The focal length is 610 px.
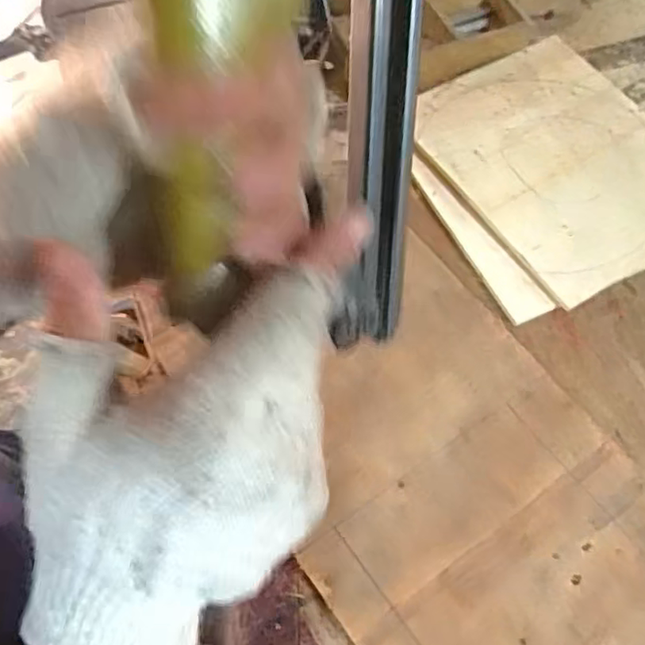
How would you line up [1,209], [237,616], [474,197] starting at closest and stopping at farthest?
[1,209] < [237,616] < [474,197]

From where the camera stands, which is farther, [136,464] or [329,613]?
[329,613]

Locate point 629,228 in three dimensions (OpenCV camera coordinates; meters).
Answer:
(0.393, -0.120, 0.780)

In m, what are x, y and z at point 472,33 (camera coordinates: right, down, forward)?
(0.220, -0.421, 0.904)

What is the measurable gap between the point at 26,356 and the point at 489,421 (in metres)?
1.207

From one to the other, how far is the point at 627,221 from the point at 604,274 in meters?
0.082

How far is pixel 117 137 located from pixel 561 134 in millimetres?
801

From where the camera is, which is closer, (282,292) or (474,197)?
(282,292)

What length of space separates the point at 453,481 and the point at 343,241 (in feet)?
1.612

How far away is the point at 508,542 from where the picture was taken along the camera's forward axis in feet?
2.000

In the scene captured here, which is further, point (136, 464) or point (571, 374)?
point (571, 374)

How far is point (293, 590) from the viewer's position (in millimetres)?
590

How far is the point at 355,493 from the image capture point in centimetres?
63.0

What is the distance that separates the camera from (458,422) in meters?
0.672

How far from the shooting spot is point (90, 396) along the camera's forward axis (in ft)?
0.626

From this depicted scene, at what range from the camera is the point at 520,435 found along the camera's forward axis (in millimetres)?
666

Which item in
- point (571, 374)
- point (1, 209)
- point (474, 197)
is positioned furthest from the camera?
point (474, 197)

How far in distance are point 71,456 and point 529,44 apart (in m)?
0.923

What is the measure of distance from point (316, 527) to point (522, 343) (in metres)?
0.325

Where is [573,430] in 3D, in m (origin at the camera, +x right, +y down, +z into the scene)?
(0.279, 0.121, 0.671)

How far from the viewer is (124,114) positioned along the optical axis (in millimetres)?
165

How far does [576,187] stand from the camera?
2.623 feet

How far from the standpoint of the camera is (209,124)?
0.189 m
